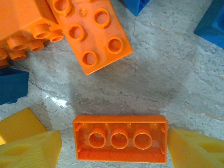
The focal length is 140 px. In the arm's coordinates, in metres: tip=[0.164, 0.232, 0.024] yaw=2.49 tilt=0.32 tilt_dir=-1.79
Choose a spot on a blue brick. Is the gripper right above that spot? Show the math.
Blue brick: at (12, 85)
Spot straight below the gripper: (113, 135)
Error right in the image ≈ -0.069 m
Error up in the image ≈ 0.035 m
Image right, in the arm's axes = (cos(yaw), sin(yaw)) = (cos(2.49), sin(2.49)) = (-0.795, 0.606)
Image up, in the arm's axes = (-sin(yaw), cos(yaw)) = (-0.606, -0.795)
Move = error right · image right + error up · image up = -0.069 · (-0.795, 0.606) + 0.035 · (-0.606, -0.795) = (0.034, -0.070) m
Target = tip + move = (0.164, 0.232) + (0.034, -0.070) = (0.198, 0.162) m
Distance to move = √(0.034² + (-0.070)²) = 0.078 m
Lined up (within 0.02 m)? 0.078 ≥ 0.02, so no
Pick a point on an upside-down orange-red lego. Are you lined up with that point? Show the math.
Upside-down orange-red lego: at (120, 138)
Spot straight below the gripper: (113, 135)
Error right in the image ≈ 0.004 m
Error up in the image ≈ -0.005 m
Image right, in the arm's axes = (cos(yaw), sin(yaw)) = (cos(2.49), sin(2.49)) = (-0.795, 0.606)
Image up, in the arm's axes = (-sin(yaw), cos(yaw)) = (-0.606, -0.795)
Move = error right · image right + error up · image up = 0.004 · (-0.795, 0.606) + (-0.005) · (-0.606, -0.795) = (0.000, 0.006) m
Target = tip + move = (0.164, 0.232) + (0.000, 0.006) = (0.164, 0.238) m
Distance to move = √(0.000² + 0.006²) = 0.006 m
Lined up (within 0.02 m)? 0.006 < 0.02, so yes
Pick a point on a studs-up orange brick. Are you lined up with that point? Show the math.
Studs-up orange brick: at (93, 38)
Spot straight below the gripper: (113, 135)
Error right in the image ≈ -0.009 m
Error up in the image ≈ 0.063 m
Image right, in the arm's axes = (cos(yaw), sin(yaw)) = (cos(2.49), sin(2.49)) = (-0.795, 0.606)
Image up, in the arm's axes = (-sin(yaw), cos(yaw)) = (-0.606, -0.795)
Move = error right · image right + error up · image up = -0.009 · (-0.795, 0.606) + 0.063 · (-0.606, -0.795) = (-0.031, -0.056) m
Target = tip + move = (0.164, 0.232) + (-0.031, -0.056) = (0.133, 0.176) m
Distance to move = √((-0.031)² + (-0.056)²) = 0.064 m
Lined up (within 0.02 m)? 0.064 ≥ 0.02, so no
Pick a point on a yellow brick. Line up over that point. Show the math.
Yellow brick: at (19, 123)
Spot straight below the gripper: (113, 135)
Error right in the image ≈ -0.068 m
Error up in the image ≈ 0.007 m
Image right, in the arm's axes = (cos(yaw), sin(yaw)) = (cos(2.49), sin(2.49)) = (-0.795, 0.606)
Image up, in the arm's axes = (-sin(yaw), cos(yaw)) = (-0.606, -0.795)
Move = error right · image right + error up · image up = -0.068 · (-0.795, 0.606) + 0.007 · (-0.606, -0.795) = (0.050, -0.047) m
Target = tip + move = (0.164, 0.232) + (0.050, -0.047) = (0.214, 0.185) m
Distance to move = √(0.050² + (-0.047)²) = 0.069 m
Already lined up (within 0.02 m)? 0.069 ≥ 0.02, so no
